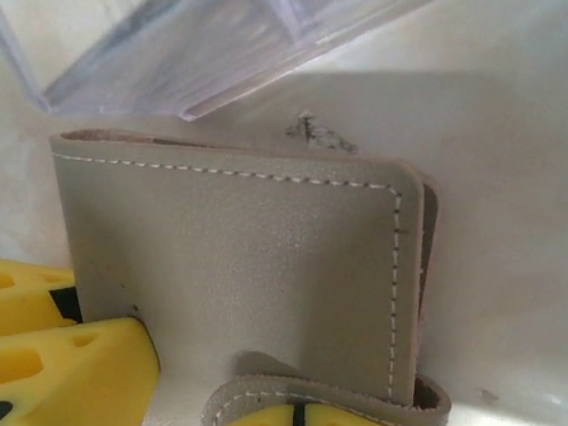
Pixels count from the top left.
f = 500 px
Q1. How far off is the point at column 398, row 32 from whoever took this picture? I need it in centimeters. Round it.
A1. Maybe 8 centimeters.

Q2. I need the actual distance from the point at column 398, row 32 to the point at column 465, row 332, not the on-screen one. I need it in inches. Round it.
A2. Around 2 inches, point to point.

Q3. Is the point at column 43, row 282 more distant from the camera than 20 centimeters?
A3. no

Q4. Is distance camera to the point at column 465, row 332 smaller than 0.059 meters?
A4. no

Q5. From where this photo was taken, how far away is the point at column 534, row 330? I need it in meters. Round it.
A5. It's about 0.08 meters away.

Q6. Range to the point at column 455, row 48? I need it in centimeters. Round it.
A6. 8 centimeters from the camera.

